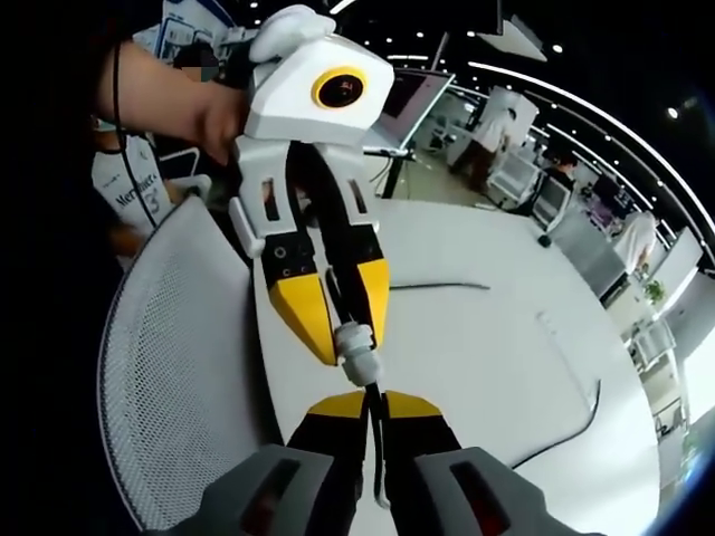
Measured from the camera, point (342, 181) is 13.7 centimetres away.
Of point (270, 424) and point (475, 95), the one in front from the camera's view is point (270, 424).
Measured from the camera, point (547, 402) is 30.1 centimetres away.
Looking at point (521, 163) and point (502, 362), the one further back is point (521, 163).
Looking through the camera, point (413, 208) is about 62.9 centimetres away.
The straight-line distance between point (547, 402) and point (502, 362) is 14.4 centimetres.
